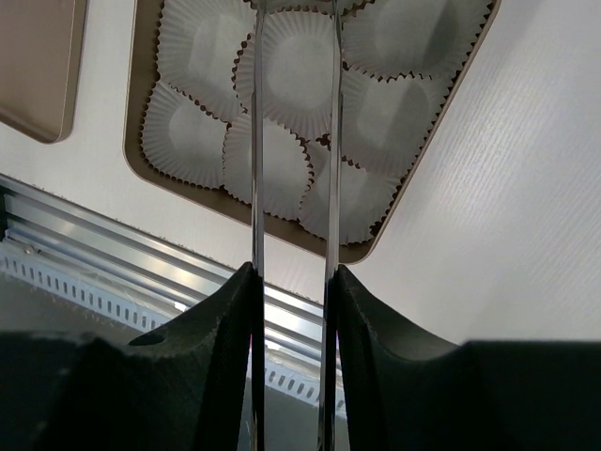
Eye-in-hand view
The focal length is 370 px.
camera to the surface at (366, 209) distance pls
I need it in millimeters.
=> 255
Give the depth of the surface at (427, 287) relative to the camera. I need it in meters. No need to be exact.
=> 0.30
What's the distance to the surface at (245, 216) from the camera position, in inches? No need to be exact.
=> 10
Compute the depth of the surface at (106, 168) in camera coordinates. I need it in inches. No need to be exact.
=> 13
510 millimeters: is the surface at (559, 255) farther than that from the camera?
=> Nope.
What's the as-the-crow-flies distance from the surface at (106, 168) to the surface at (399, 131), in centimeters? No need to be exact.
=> 26
